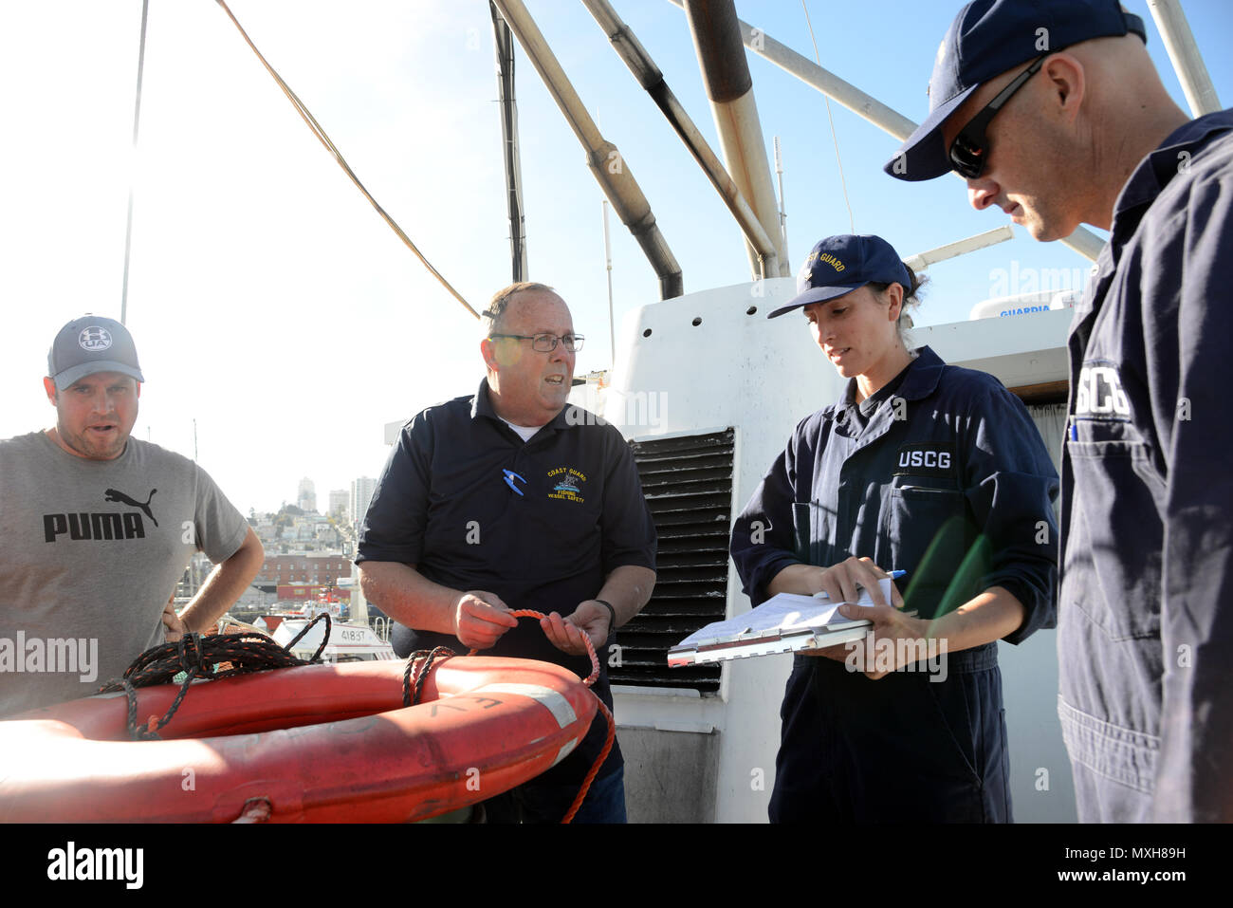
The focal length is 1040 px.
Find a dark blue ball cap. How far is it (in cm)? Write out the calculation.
Location: (846, 269)
Endpoints: (767, 316), (898, 253)
Span in pixels = sqrt((898 - 767)^2 + (316 - 253)^2) = 145 px
Real span: about 21.3 cm
Distance = focal length * real span / span in pixels = 1040 * 21.3 / 145 = 152.8 cm
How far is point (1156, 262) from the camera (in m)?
0.820
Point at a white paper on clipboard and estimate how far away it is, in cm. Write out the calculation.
Location: (775, 629)
Endpoints: (669, 654), (888, 600)
Span in pixels = sqrt((888 - 669)^2 + (654 - 600)^2) = 226 px
Real span: about 27.5 cm
Distance = focal length * real span / span in pixels = 1040 * 27.5 / 226 = 126.5 cm
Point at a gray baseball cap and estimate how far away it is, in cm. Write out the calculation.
Location: (91, 350)
Endpoints: (47, 357), (135, 344)
Span in pixels = sqrt((135 - 47)^2 + (357 - 344)^2) = 89 px
Real span: about 15.4 cm
Distance = focal length * real span / span in pixels = 1040 * 15.4 / 89 = 180.0 cm
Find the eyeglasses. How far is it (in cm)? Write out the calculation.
Location: (977, 126)
Endpoints: (956, 171), (1043, 54)
Span in pixels = sqrt((1043 - 956)^2 + (171 - 54)^2) = 146 px
Real span: about 14.3 cm
Distance = focal length * real span / span in pixels = 1040 * 14.3 / 146 = 101.9 cm
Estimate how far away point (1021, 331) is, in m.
2.590
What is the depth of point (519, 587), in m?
1.638
